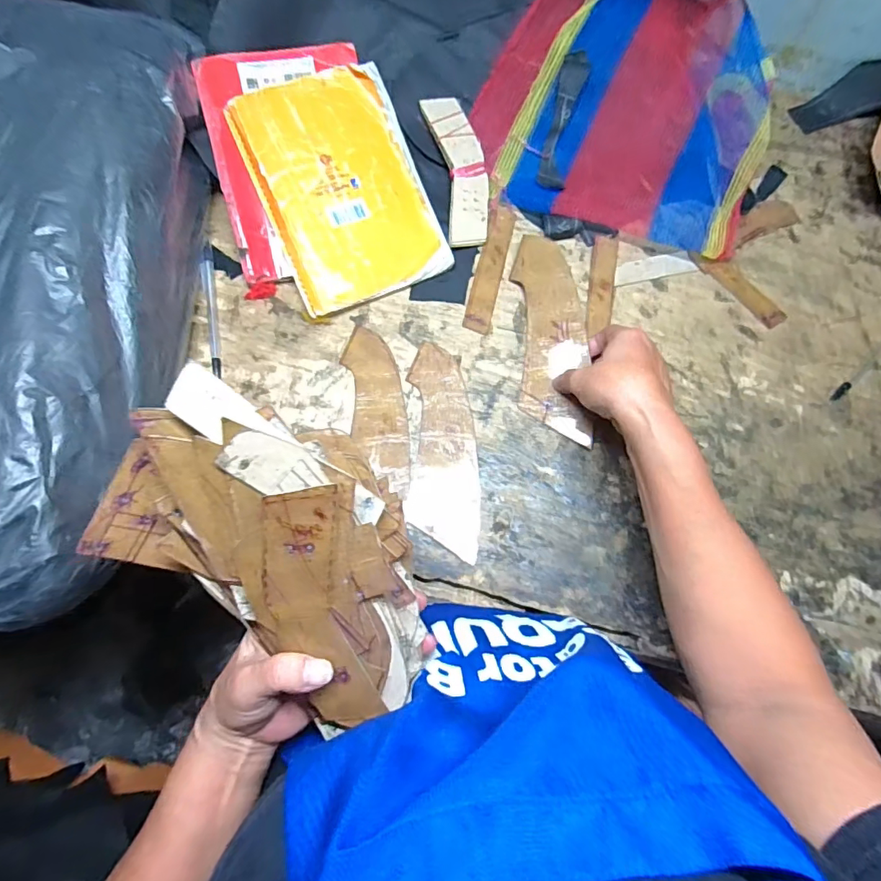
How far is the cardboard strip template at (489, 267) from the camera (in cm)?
48.4
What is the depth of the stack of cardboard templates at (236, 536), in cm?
28.5
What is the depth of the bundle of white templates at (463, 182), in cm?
48.5
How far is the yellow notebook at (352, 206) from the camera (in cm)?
45.7
